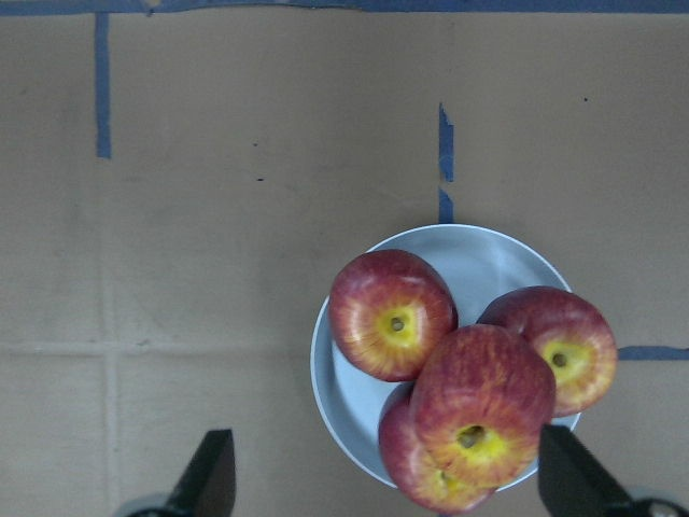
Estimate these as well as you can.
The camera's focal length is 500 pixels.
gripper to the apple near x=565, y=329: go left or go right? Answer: right
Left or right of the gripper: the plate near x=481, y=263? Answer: right
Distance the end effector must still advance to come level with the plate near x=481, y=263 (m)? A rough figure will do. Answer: 0.18
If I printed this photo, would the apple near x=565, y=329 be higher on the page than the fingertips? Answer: yes
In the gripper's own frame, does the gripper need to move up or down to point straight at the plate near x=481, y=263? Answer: up
